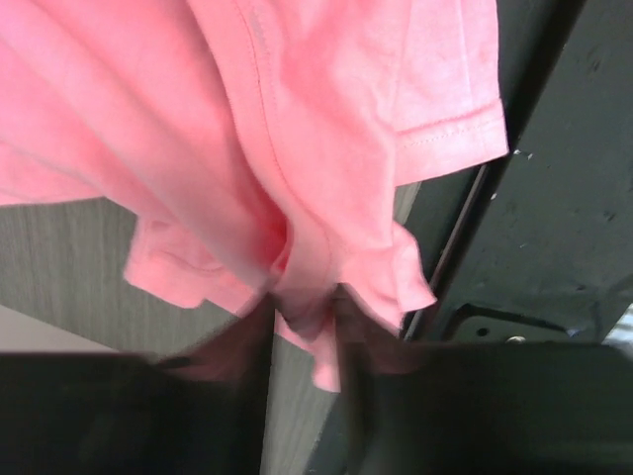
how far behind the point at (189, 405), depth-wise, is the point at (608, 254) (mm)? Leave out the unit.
147

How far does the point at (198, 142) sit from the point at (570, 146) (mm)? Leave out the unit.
159

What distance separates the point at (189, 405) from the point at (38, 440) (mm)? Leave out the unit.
20

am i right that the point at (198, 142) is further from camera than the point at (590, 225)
no

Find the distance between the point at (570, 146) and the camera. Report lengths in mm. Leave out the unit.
171

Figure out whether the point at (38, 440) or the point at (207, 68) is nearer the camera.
point at (38, 440)

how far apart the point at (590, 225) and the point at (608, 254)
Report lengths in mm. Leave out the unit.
21

